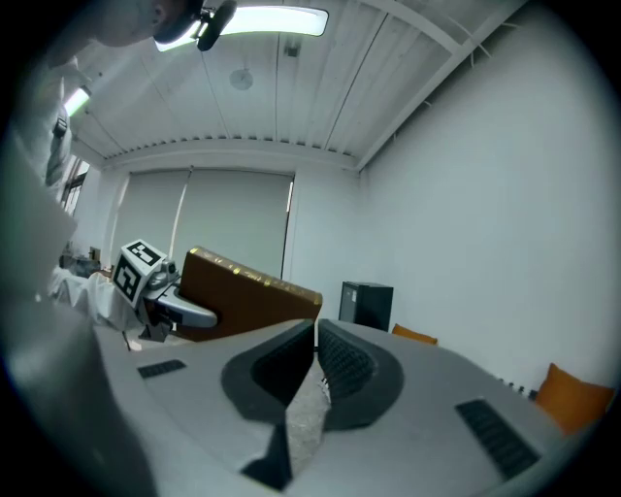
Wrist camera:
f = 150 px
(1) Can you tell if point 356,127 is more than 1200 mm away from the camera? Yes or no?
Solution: Yes
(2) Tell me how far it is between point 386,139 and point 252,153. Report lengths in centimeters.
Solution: About 181.2 cm
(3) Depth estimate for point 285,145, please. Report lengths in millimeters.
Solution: About 1883 mm
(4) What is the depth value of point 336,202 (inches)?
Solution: About 80.2 in
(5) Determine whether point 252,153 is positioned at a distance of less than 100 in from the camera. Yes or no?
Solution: Yes
